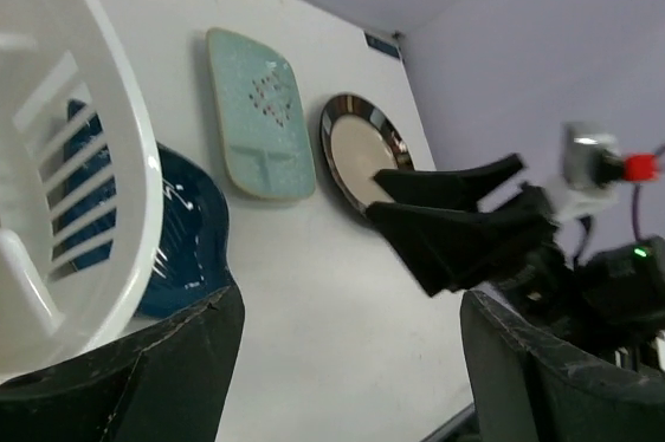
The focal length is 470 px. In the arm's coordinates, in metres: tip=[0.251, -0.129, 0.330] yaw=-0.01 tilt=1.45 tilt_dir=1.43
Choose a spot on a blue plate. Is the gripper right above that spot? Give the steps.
Blue plate: at (189, 265)
Spot straight below the gripper: (38, 409)
Offset right in the picture ≈ 0.078 m
Offset up in the picture ≈ 0.139 m
Picture right, in the arm's axes = (cos(yaw), sin(yaw)) = (cos(-0.01), sin(-0.01)) = (1.000, -0.010)
Picture up, in the arm's axes = (-sin(yaw), cos(yaw)) = (0.010, 1.000)
Move = offset right × picture right + offset up × picture up = 0.078 × (1.000, -0.010) + 0.139 × (0.010, 1.000) = (0.079, 0.138) m
Goal = tip + move = (0.251, -0.129) + (0.079, 0.138) = (0.330, 0.009) m
Length of the move = √(0.079² + 0.138²) = 0.159 m
Lined up (within 0.02 m)? 0.159 ≥ 0.02, so no
